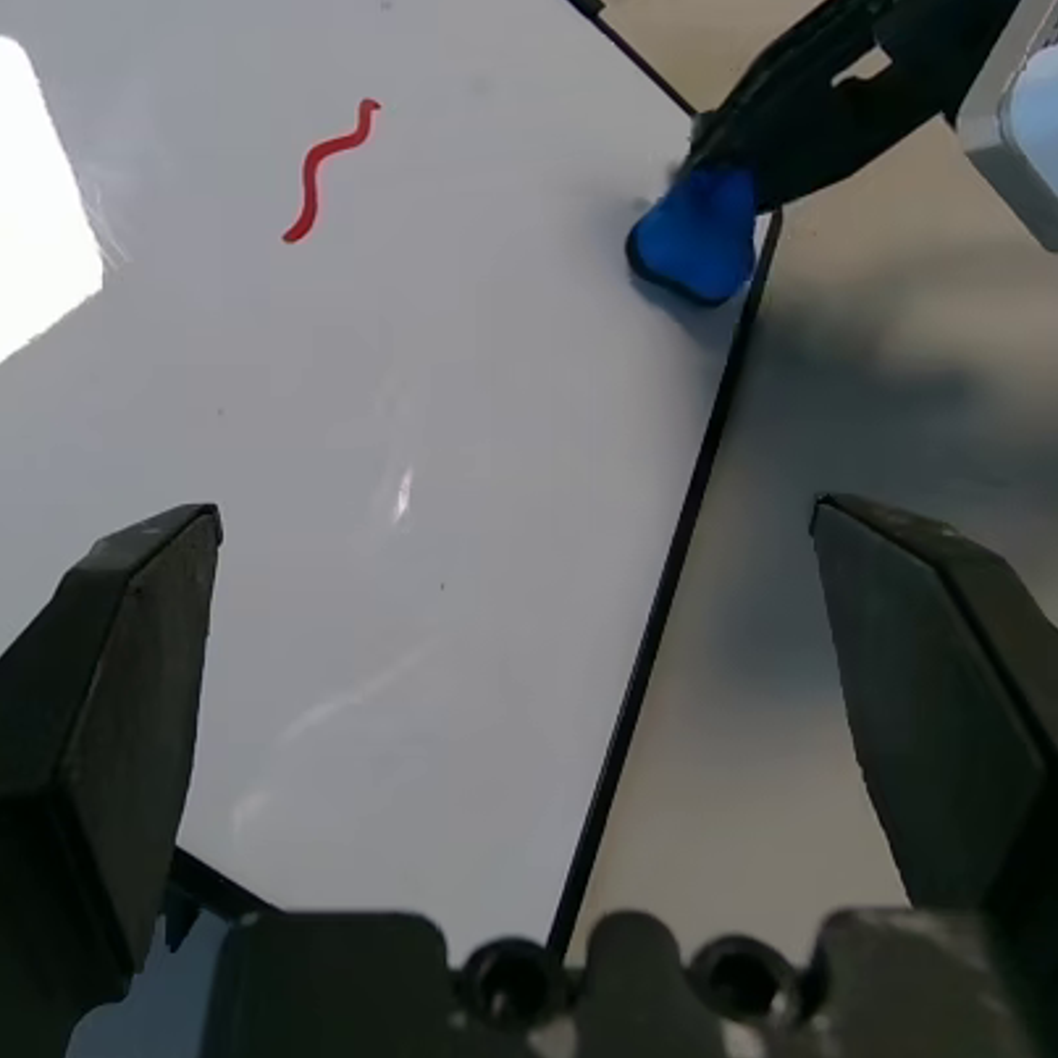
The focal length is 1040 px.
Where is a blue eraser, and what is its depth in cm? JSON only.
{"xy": [691, 242], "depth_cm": 29.7}
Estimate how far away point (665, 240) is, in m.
0.296
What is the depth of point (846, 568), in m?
0.112
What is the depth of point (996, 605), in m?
0.090
